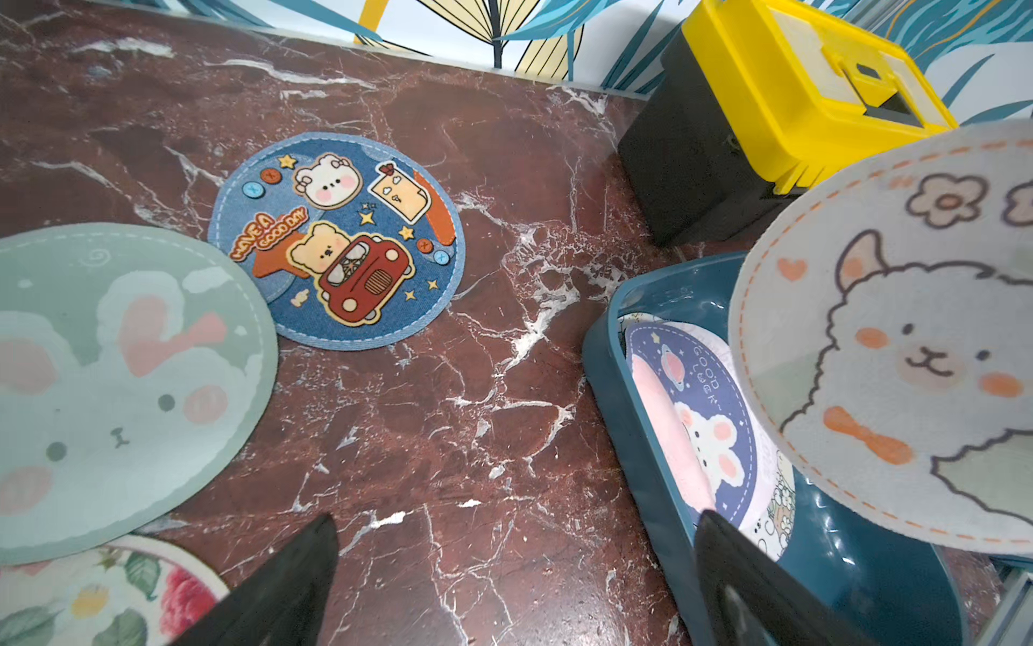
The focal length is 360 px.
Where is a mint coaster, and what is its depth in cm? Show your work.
Location: (122, 386)
Endpoints: (139, 225), (139, 526)
Size in the image = 526 - 225 = 301 px
Actual size ≈ 17.1 cm
Distance from the camera = focal length × actual size / size in the image = 360 × 17.1 / 301 = 20.5 cm
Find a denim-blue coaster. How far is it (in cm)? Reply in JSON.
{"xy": [334, 240], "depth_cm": 28.1}
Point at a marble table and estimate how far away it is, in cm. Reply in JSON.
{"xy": [447, 391], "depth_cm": 27.6}
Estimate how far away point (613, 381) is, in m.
0.273
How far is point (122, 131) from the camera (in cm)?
25.3
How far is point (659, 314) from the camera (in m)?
0.376
